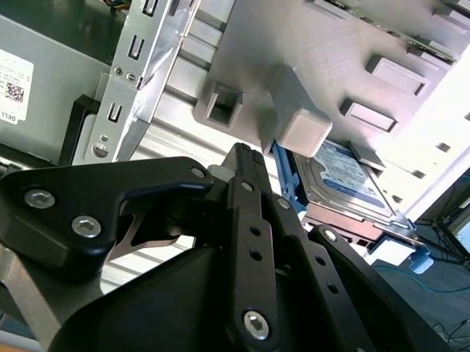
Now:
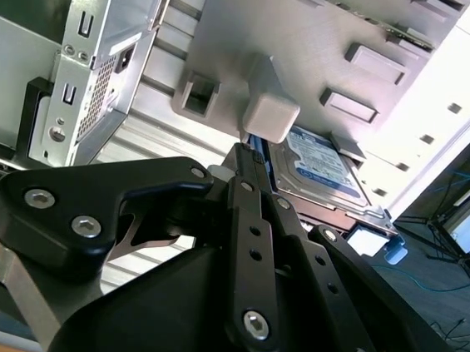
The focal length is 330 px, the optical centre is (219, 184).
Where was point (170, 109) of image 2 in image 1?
[192, 118]
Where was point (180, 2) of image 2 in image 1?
[205, 14]
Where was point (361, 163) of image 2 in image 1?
[380, 172]
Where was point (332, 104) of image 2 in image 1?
[352, 114]
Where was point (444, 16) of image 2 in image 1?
[465, 28]
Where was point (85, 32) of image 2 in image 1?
[134, 55]
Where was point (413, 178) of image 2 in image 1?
[430, 185]
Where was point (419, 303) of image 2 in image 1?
[423, 304]
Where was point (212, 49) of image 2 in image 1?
[235, 60]
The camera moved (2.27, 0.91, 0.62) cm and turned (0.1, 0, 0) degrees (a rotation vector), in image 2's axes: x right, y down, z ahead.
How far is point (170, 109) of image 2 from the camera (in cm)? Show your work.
Match in image 1: (192, 118)
Lens distortion: small
Without the rotation = (192, 118) rotated by (-0.1, 0, 0) degrees = (192, 119)
Parallax in x = 192 − 170 = 22 px
Pixels from centre = 192 − 219 = -27 px
Depth = (focal length × move right − pixels from centre × move ahead) ÷ parallax = (330 × 2.27 − (-27) × 0.62) ÷ 22 = (749.1 − (-16.74)) ÷ 22 = 765.84 ÷ 22 = 34.8 cm
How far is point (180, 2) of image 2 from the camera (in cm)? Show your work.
Match in image 1: (205, 14)
Lens distortion: small
Without the rotation = (205, 14) rotated by (-0.1, 0, 0) degrees = (205, 15)
Parallax in x = 205 − 180 = 25 px
Pixels from centre = 205 − 219 = -14 px
Depth = (focal length × move right − pixels from centre × move ahead) ÷ parallax = (330 × 2.27 − (-14) × 0.62) ÷ 25 = (749.1 − (-8.68)) ÷ 25 = 757.78 ÷ 25 = 30.3 cm
